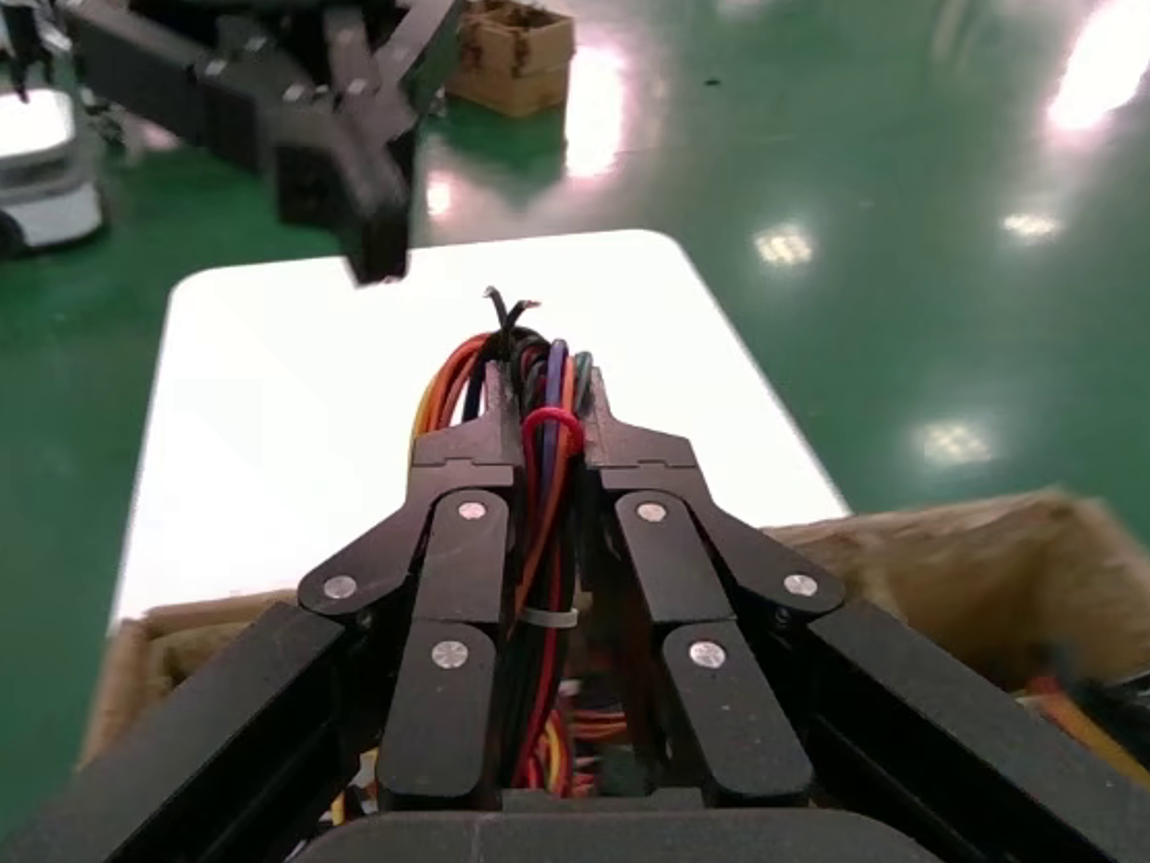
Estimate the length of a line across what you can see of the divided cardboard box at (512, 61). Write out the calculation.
Real size ~ 34.1 cm
Opposite edges: (495, 109), (532, 7)
Apparent size = sqrt((532 - 495)**2 + (109 - 7)**2) = 109 px
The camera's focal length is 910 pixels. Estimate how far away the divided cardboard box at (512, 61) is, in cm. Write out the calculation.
Distance from the camera = focal length * real size / apparent size = 910 * 34.1 / 109 = 284.7 cm
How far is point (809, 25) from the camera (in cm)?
367.9
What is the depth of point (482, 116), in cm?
306.7
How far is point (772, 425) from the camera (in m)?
0.825
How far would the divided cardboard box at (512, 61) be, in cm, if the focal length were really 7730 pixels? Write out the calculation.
Distance from the camera = focal length * real size / apparent size = 7730 * 34.1 / 109 = 2418.3 cm
